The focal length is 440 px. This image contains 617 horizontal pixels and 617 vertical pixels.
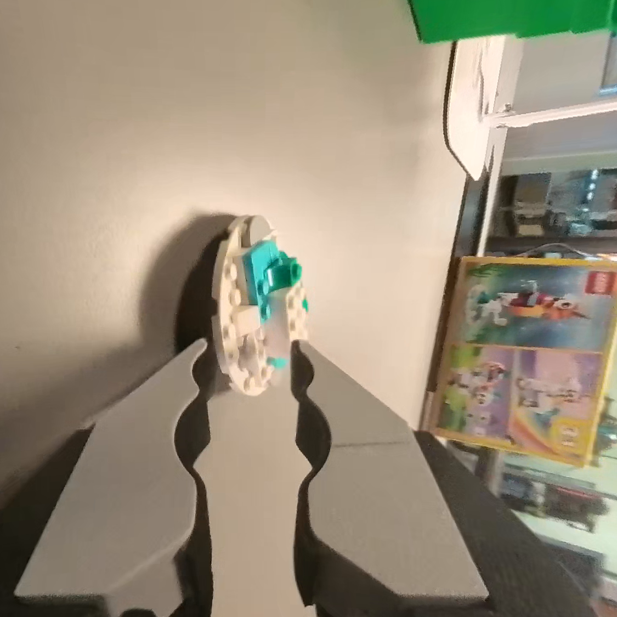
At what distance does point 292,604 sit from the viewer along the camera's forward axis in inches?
9.15

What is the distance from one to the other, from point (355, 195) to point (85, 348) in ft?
0.58

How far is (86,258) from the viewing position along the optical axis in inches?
4.27

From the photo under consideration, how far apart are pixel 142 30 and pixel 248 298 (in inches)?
2.92

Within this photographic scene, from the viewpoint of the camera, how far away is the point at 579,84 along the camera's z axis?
4517mm

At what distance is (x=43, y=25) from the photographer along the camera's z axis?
98mm

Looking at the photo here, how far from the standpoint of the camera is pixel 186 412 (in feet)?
0.31

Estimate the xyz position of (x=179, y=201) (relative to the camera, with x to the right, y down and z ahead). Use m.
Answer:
(-0.040, -0.031, 0.136)

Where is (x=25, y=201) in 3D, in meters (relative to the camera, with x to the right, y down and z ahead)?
(-0.062, -0.023, 0.095)

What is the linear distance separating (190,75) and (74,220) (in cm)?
5.9

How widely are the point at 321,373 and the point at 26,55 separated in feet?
0.31

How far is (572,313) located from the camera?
1.471 ft

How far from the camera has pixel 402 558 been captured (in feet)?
0.21

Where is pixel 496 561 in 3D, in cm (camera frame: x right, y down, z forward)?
(2.9, 3.9, 6.6)

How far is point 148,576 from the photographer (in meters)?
0.06

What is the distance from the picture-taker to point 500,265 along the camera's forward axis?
481 millimetres

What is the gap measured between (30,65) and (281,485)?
18.4 cm
